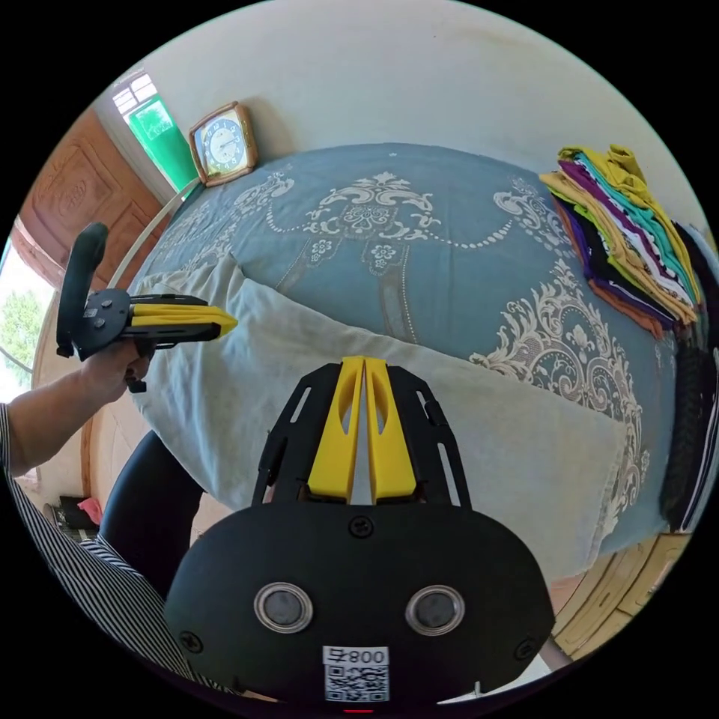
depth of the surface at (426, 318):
0.300 m
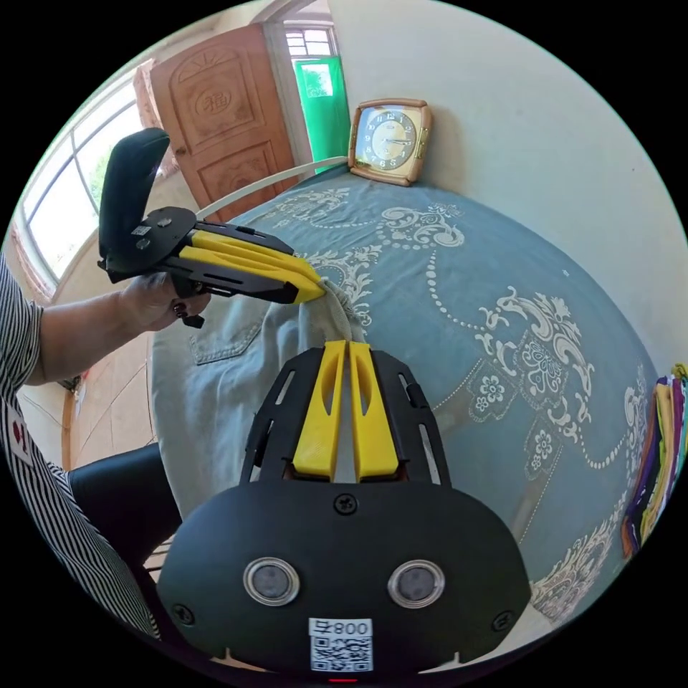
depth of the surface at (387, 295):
0.366 m
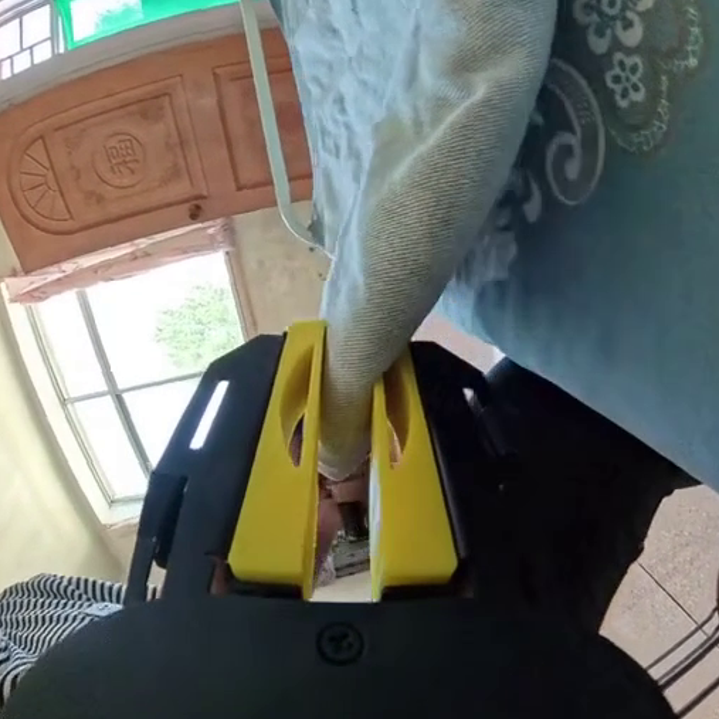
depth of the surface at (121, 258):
2.947 m
